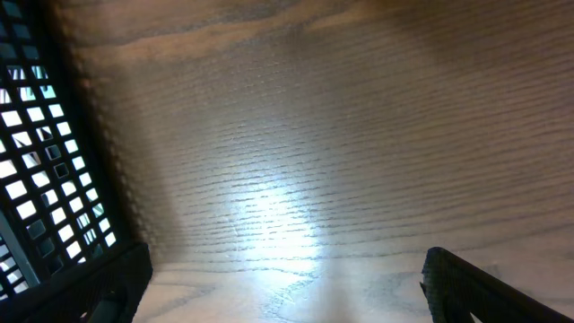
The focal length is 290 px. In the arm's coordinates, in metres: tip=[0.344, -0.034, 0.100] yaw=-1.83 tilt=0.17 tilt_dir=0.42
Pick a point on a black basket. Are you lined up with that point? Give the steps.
Black basket: at (65, 225)
Going straight down, the gripper lands at: (303, 163)
Error right in the image ≈ -0.146 m
Error up in the image ≈ -0.031 m
Image right, in the arm's axes = (cos(yaw), sin(yaw)) = (cos(-1.83), sin(-1.83)) = (-0.256, -0.967)
Image up, in the arm's axes = (-sin(yaw), cos(yaw)) = (0.967, -0.256)
Move = error right * image right + error up * image up = -0.146 * (-0.256, -0.967) + (-0.031) * (0.967, -0.256) = (0.007, 0.149) m
New position = tip + move = (0.344, -0.034) + (0.007, 0.149) = (0.351, 0.115) m
Length of the move = sqrt(0.007^2 + 0.149^2) = 0.149 m
Lined up (within 0.02 m)? 0.149 >= 0.02, so no
